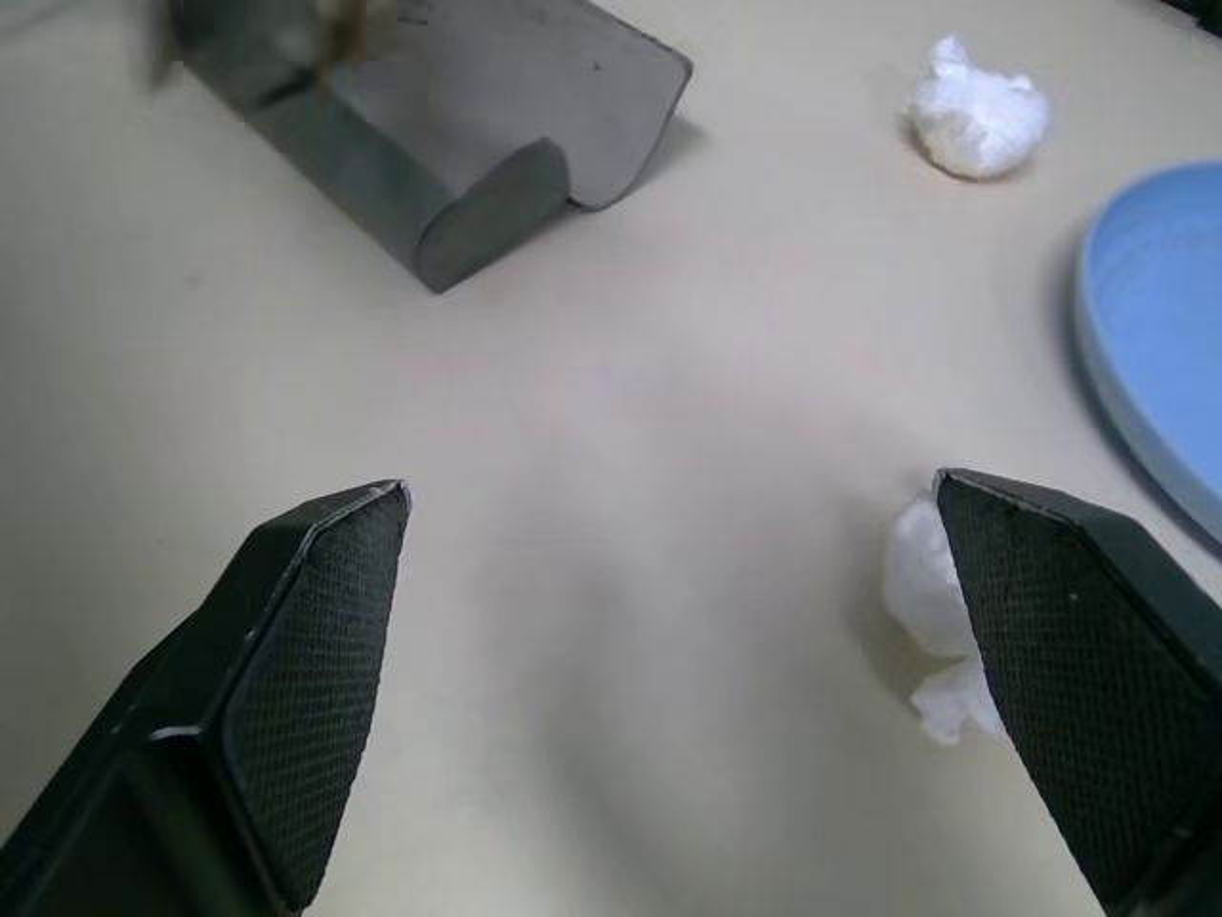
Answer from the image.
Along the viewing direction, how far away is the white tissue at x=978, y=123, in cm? 26.5 centimetres.
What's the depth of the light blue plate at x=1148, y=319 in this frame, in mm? 227 millimetres.
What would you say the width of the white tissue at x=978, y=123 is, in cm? 4.8 centimetres.
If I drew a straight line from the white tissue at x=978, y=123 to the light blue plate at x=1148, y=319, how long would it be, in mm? 91 millimetres.
